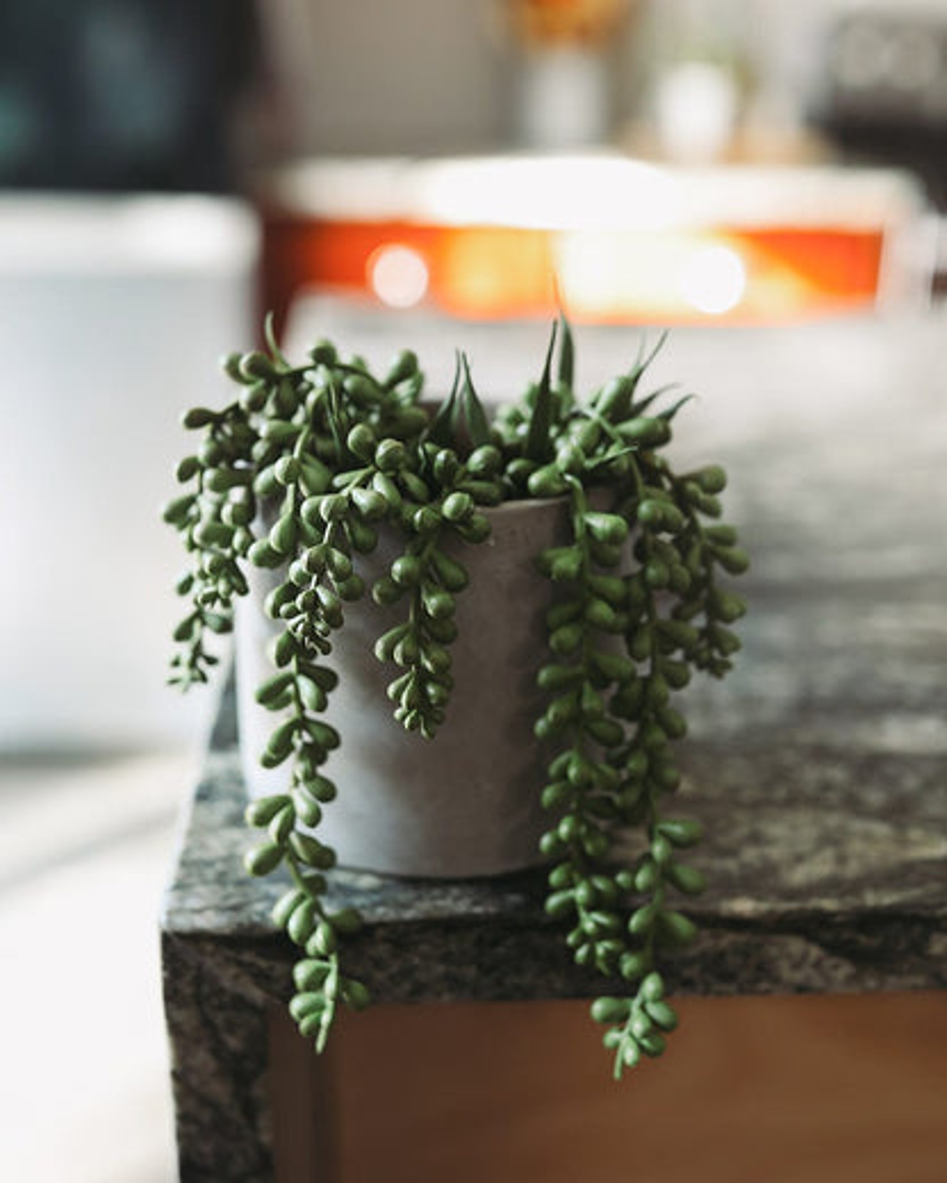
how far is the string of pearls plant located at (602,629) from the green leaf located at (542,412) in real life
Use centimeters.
Somewhere around 7.8cm.
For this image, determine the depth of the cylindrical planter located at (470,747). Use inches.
I'd say 26.8in.
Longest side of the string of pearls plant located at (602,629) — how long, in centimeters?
24.6cm.
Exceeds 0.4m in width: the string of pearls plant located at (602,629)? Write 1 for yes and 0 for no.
0
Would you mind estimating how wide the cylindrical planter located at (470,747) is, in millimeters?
I'd put it at 123mm.
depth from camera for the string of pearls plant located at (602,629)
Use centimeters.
I'd say 65.5cm.
